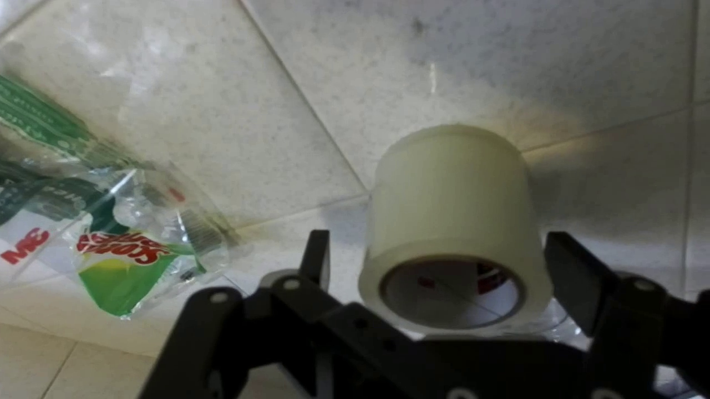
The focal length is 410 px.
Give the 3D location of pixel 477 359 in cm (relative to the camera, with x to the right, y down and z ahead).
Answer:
(2.6, 3.5, 8.8)

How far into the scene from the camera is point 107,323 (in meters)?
0.311

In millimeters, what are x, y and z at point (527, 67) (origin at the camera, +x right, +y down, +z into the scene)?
(50, -39, 120)

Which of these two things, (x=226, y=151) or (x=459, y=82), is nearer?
(x=459, y=82)

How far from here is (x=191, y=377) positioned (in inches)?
3.21

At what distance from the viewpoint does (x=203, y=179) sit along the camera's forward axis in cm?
17.5

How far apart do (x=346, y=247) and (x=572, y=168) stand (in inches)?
4.04

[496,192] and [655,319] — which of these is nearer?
[655,319]

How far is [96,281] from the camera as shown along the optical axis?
0.188 metres

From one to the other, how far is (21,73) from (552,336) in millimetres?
267

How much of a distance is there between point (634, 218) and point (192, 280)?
0.687ft

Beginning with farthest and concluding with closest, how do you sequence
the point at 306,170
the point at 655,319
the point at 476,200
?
the point at 306,170 → the point at 476,200 → the point at 655,319

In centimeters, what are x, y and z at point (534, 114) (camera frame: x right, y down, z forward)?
(5.7, -2.8, 13.1)

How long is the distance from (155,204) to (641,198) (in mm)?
194

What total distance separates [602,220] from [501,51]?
87 mm

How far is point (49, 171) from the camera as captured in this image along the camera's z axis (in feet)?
0.581

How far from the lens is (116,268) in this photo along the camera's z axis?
0.192 meters

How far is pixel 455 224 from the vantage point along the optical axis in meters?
0.116

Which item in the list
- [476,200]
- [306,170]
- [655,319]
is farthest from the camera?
[306,170]

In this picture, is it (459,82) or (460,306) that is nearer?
(459,82)

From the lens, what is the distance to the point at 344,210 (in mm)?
177

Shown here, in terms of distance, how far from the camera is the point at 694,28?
0.106 metres

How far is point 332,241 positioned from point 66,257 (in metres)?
0.167
